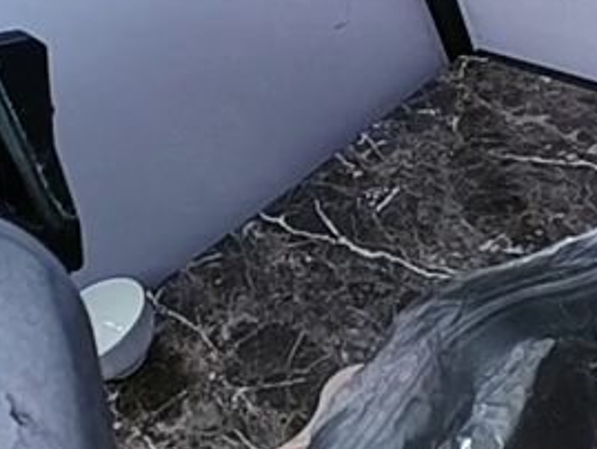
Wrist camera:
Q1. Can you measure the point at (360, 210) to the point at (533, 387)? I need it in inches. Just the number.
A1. 22.0

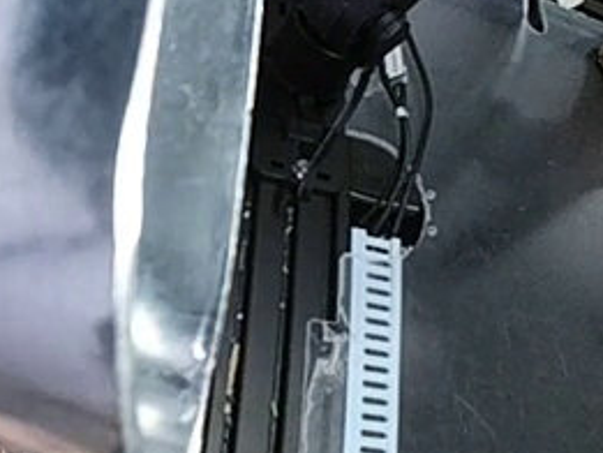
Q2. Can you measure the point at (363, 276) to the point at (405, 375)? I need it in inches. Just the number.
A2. 2.9

